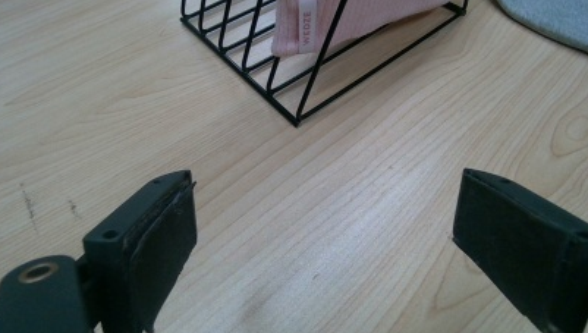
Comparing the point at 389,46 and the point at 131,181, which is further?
the point at 389,46

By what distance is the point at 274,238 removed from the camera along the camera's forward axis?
0.172m

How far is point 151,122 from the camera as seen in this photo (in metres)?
0.219

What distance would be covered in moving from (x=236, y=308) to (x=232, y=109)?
131 millimetres

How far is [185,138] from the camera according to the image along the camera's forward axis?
21.0cm

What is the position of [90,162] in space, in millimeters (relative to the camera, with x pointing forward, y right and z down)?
(202, -131, -3)

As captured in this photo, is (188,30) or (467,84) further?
(188,30)

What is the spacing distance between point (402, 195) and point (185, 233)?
0.133 m

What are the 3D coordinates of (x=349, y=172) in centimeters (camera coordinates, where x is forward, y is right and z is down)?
(19.3, 3.4, 0.4)

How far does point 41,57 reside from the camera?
26.0cm

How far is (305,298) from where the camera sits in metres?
0.155

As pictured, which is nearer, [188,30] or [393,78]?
[393,78]

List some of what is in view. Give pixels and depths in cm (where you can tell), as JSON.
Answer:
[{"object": "pink hat", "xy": [346, 13]}, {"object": "rack", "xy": [302, 101], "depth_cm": 20.1}, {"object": "grey hat", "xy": [559, 13], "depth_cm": 26.2}]

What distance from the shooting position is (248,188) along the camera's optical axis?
189 mm

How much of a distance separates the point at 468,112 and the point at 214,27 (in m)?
0.209

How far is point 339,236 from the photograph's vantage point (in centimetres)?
17.1

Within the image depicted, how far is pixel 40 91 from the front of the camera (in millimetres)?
238

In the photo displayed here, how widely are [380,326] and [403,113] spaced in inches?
5.31
